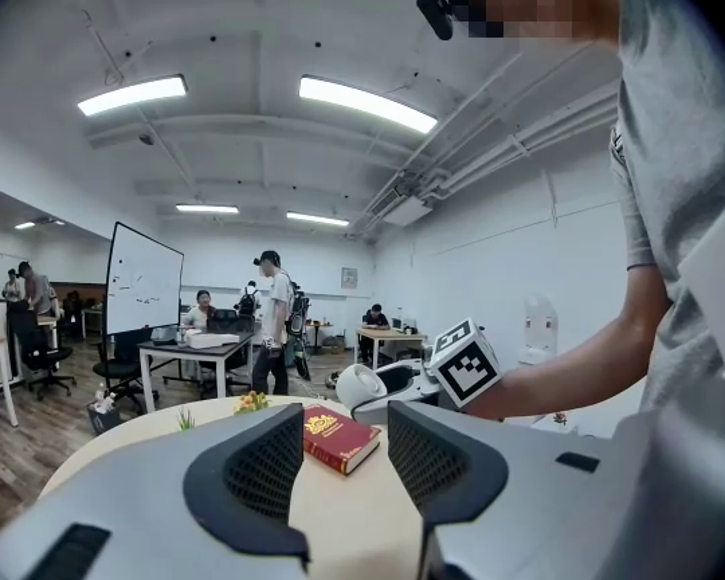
distance from camera to the surface at column 270, row 195?
A. 12 feet
B. 6 feet
A.
Tell me how far it is between the fan seen at column 356, row 388 and the surface at column 270, row 195.
A. 14 feet
B. 26 feet
A.
How distant is the surface at column 435, row 207 from the surface at column 347, row 454?
A. 12 feet
B. 3 feet
C. 6 feet
A.
What depth would a depth sensor at the camera report for the surface at column 191, row 364?
A. 8 feet
B. 15 feet
C. 31 feet
D. 61 feet
A.
Q: distance between the surface at column 227, row 246 and the surface at column 463, row 305?
A. 11 feet
B. 38 feet
C. 25 feet
D. 17 feet
D.
